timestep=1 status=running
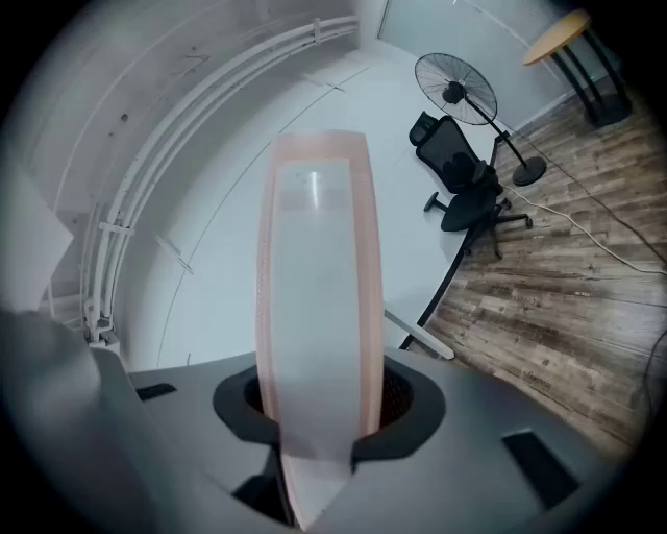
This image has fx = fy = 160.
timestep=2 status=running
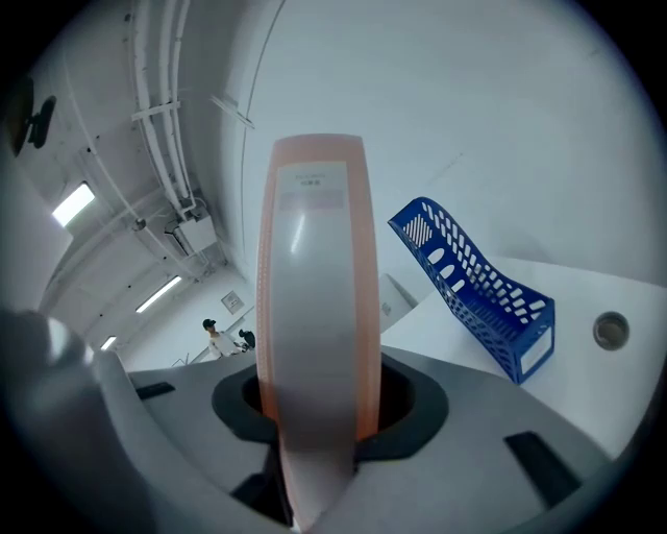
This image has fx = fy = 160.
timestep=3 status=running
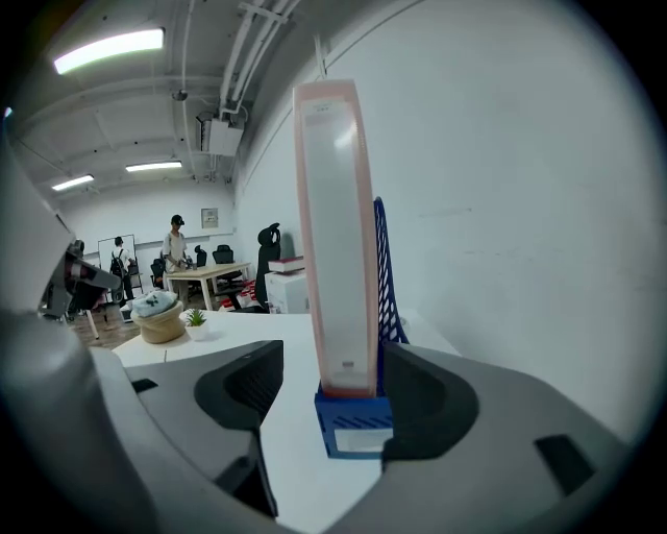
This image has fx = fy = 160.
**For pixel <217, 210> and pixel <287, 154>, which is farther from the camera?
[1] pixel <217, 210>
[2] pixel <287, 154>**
[1]

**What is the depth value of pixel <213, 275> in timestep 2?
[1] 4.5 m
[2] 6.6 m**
[1]

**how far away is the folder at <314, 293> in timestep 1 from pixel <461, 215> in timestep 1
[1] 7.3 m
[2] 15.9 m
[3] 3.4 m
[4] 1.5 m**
[4]

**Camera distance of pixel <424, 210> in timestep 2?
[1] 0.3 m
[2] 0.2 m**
[1]

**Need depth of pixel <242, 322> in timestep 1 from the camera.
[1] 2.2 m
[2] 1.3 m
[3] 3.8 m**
[2]

